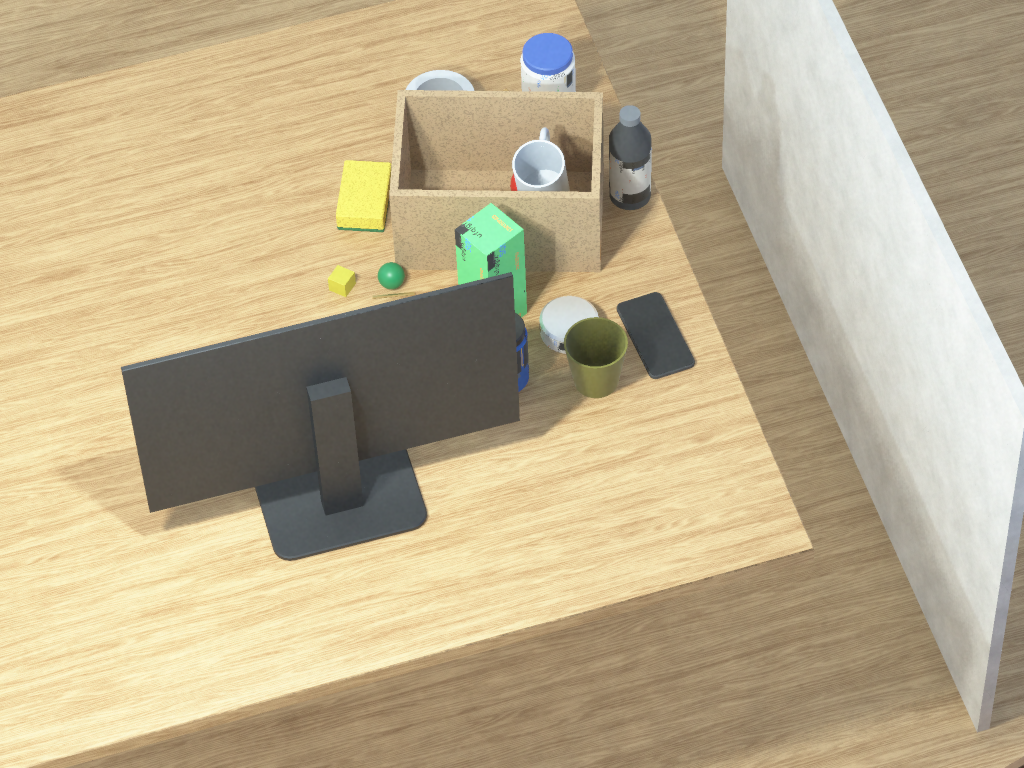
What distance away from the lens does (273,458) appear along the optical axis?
475.9cm

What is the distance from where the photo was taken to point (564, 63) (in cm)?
517.5

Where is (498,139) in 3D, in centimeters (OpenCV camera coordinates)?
(-2.0, -36.2, 516.5)

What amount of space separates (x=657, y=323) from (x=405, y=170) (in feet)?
1.44

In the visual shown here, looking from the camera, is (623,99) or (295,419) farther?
(623,99)

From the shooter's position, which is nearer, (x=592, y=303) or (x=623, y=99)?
(x=592, y=303)

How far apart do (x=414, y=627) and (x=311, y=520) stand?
0.23 m

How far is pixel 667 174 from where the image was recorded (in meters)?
6.03

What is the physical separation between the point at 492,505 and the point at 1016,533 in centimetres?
74.1

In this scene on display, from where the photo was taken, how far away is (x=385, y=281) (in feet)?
16.64

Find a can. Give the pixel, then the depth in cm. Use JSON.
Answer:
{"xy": [562, 319], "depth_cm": 501.3}

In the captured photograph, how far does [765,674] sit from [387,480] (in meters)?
0.84

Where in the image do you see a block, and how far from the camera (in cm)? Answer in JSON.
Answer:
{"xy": [341, 281], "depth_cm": 507.4}

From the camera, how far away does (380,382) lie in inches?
184.71

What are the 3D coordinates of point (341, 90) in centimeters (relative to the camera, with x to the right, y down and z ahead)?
(-26.0, -44.8, 533.1)

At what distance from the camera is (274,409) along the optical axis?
4.67m

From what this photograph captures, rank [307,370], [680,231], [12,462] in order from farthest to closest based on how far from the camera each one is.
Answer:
[680,231] → [12,462] → [307,370]

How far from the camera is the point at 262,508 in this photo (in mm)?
4864

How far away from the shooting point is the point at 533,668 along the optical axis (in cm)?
544.3
